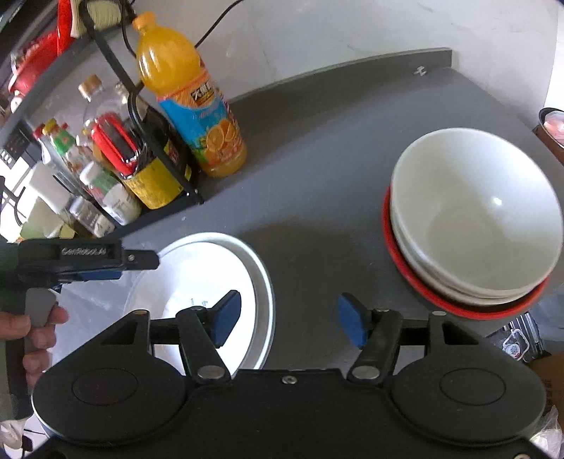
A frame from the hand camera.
Using depth, how far is the spot at pixel (x=258, y=223) from the point seen at (x=458, y=307)? A rough figure will do.
Answer: Roughly 26 centimetres
60 centimetres: is the white plate seen at (x=197, y=267) farther than that from the camera? (Y/N)
Answer: N
camera to the pale wall seen at (x=335, y=31) distance pls
A rough figure will do.
Answer: Roughly 39 centimetres
Estimate the distance between the camera and the point seen at (x=458, y=307). A rough figure will do.
Answer: Roughly 15 centimetres
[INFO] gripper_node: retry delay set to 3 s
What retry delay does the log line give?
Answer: 3 s
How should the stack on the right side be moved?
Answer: Support it from underneath and keep it level so nothing slides off.
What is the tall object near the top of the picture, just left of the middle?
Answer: A bottle of orange drink
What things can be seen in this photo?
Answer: Plates, a white bowl, bottles, a black rack, a gripper and a hand
